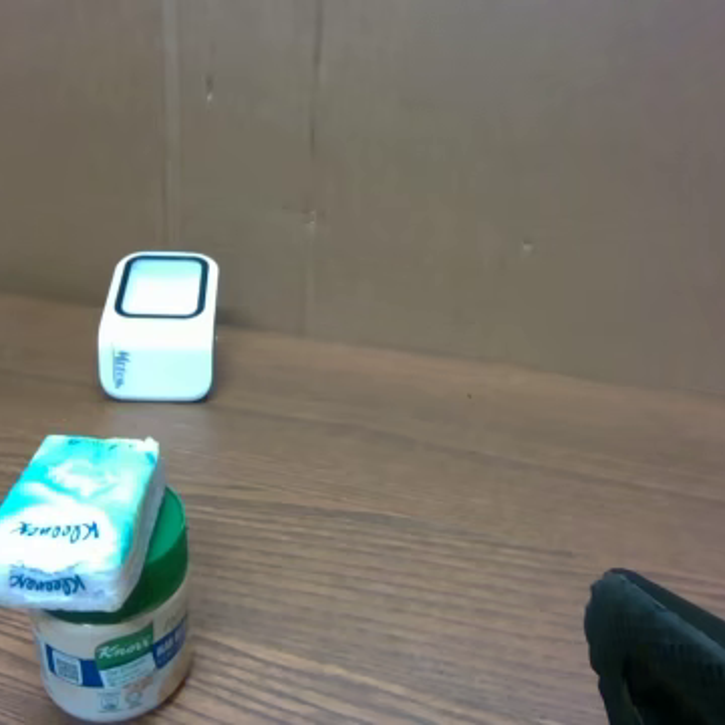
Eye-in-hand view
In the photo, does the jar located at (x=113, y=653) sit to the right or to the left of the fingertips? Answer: left
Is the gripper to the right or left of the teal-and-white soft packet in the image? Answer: right
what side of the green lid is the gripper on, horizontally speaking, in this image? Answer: right
